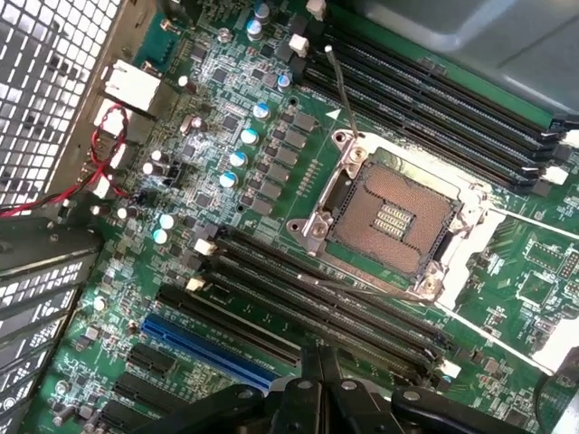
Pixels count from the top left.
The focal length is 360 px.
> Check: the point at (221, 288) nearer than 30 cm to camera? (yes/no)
yes
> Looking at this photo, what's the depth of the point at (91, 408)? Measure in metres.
0.216
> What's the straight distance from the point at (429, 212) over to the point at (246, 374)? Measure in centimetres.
13.9
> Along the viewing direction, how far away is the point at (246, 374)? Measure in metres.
0.203
